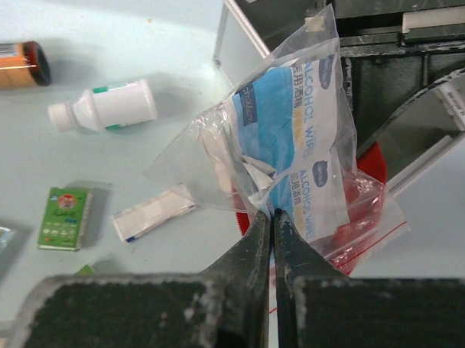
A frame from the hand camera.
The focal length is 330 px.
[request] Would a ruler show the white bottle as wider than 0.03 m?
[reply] Yes
